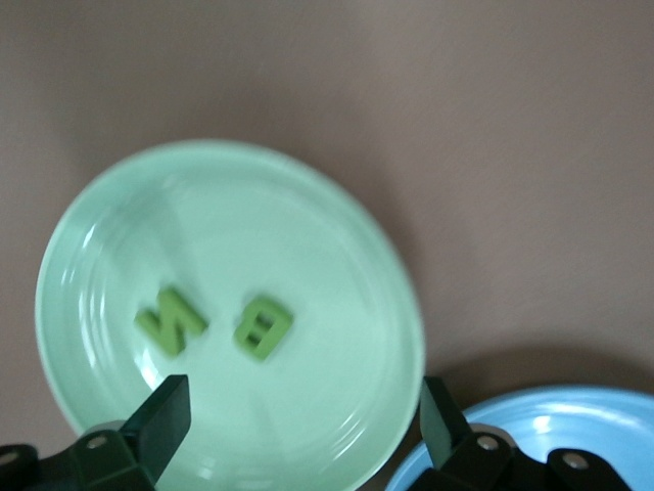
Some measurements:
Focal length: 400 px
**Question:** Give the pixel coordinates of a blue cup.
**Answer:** not visible

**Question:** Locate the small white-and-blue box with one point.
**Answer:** can't see any small white-and-blue box

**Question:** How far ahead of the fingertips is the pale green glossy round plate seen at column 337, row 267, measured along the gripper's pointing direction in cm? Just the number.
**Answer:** 3.8

